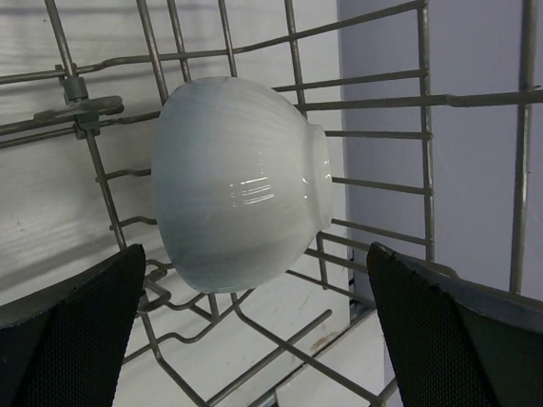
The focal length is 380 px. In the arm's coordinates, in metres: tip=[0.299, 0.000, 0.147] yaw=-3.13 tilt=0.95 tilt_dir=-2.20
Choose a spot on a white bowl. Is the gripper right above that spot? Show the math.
White bowl: pixel (242, 184)
Where the gripper would land: (233, 237)
Error right in the image ≈ 0.003 m
Error up in the image ≈ 0.023 m
Image right, in the arm's axes = (cos(yaw), sin(yaw)) = (cos(-3.13), sin(-3.13)) = (-1.000, -0.012)
Image up, in the arm's axes = (-sin(yaw), cos(yaw)) = (0.012, -1.000)
Move = error right × image right + error up × image up = 0.003 × (-1.000, -0.012) + 0.023 × (0.012, -1.000) = (-0.003, -0.023) m
Target = tip + move = (0.299, 0.000) + (-0.003, -0.023) = (0.296, -0.023) m
Length of the move = √((-0.003)² + (-0.023)²) = 0.023 m
Lined up (within 0.02 m)? 0.023 ≥ 0.02, so no
